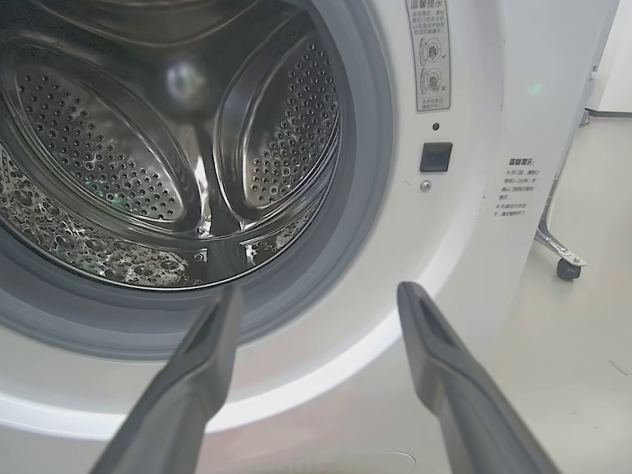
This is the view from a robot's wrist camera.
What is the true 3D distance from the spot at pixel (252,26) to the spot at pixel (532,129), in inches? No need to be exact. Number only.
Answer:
16
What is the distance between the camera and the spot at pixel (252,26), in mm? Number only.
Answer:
521
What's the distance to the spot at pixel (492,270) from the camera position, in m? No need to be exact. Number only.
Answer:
0.30
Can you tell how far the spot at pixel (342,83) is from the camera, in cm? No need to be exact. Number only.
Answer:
23
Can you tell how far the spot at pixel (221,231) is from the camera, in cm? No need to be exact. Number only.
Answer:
65
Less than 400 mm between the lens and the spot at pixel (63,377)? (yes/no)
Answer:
Yes
